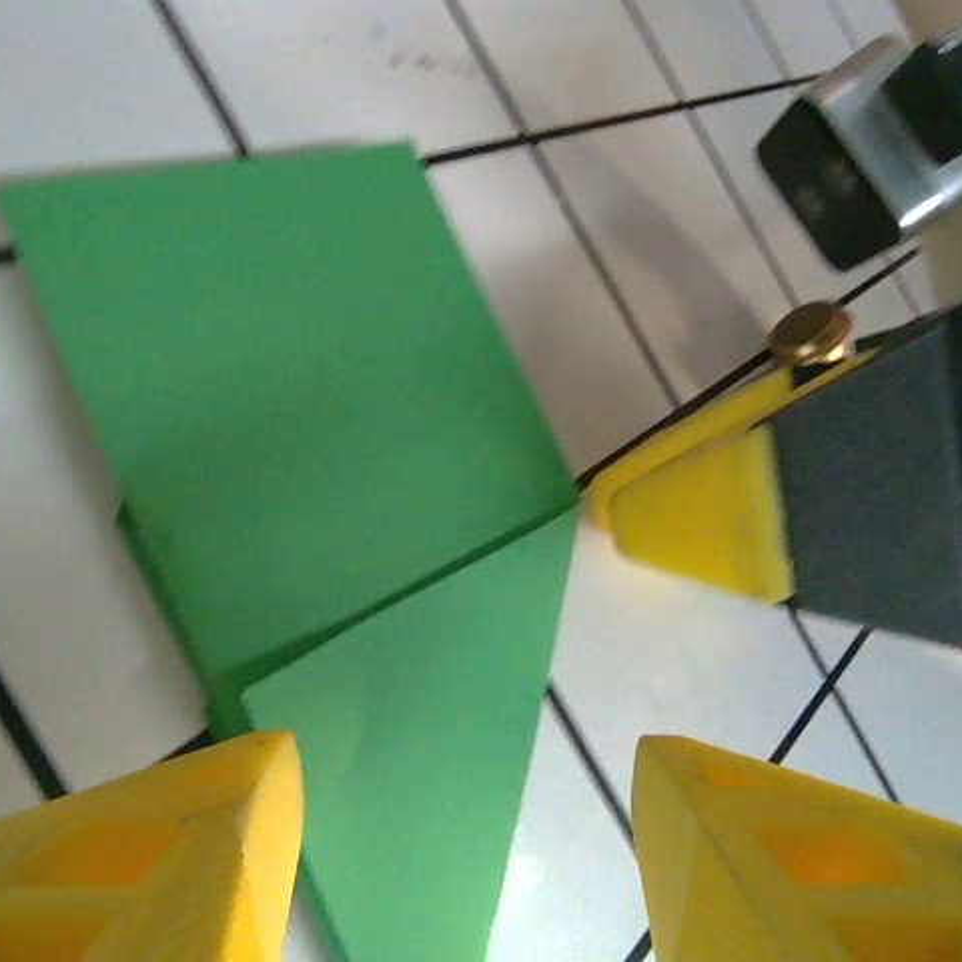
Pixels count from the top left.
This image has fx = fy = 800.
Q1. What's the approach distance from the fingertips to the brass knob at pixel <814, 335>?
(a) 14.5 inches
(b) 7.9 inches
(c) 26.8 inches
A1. b

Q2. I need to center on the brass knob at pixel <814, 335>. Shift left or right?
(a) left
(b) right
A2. b

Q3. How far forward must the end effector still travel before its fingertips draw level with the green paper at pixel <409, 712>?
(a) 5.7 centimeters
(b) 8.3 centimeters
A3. a

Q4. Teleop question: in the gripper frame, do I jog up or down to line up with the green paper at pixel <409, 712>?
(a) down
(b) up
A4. a

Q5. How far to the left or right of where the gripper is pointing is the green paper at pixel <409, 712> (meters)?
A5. 0.011 meters to the left

